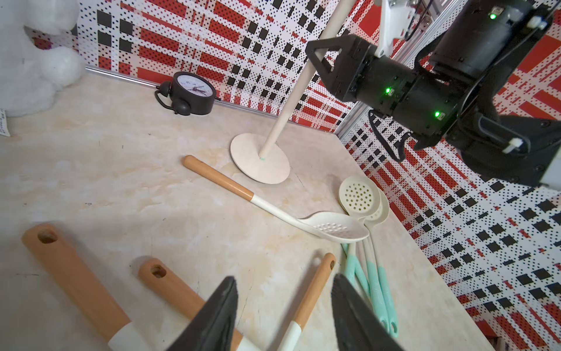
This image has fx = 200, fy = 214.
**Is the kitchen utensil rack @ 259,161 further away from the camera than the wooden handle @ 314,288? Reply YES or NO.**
YES.

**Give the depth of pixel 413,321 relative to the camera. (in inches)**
It's roughly 14.9in from the lens.

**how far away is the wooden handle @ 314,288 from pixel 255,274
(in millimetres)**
The distance is about 89mm.

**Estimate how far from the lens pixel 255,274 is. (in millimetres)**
That's 276mm.

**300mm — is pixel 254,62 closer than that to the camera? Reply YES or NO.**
NO.

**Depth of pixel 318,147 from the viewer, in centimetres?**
About 63.9cm from the camera.

